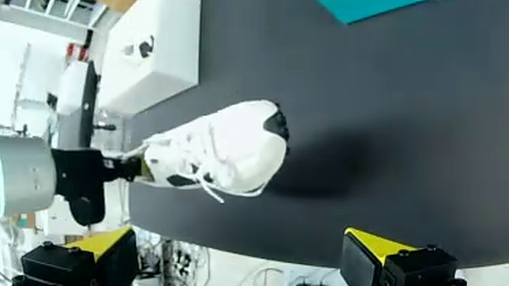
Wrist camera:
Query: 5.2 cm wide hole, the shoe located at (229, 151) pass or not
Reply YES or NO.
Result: NO
